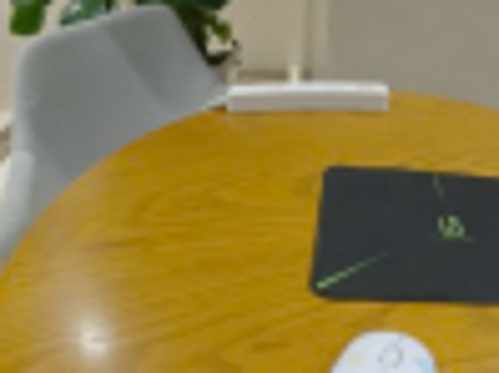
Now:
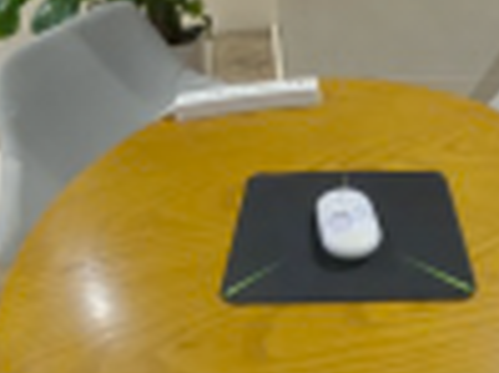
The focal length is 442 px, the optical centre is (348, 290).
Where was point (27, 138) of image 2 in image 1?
[44, 133]
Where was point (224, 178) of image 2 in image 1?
[294, 168]
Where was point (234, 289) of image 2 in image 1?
[325, 283]
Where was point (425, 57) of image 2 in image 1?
[467, 92]
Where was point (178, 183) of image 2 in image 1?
[238, 169]
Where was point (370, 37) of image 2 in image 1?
[415, 66]
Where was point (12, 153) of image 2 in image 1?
[25, 146]
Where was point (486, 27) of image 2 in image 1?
out of view
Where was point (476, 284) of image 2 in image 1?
out of view
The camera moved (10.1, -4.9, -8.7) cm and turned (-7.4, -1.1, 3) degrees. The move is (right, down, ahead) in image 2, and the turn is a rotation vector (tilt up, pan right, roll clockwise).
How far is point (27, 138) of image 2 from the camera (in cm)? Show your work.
Match in image 1: (44, 133)
Lens distortion: too large to triangulate
Estimated depth ≈ 89.4 cm
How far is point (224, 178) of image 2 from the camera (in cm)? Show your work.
Match in image 1: (294, 168)
Lens distortion: too large to triangulate
Estimated depth ≈ 54.2 cm
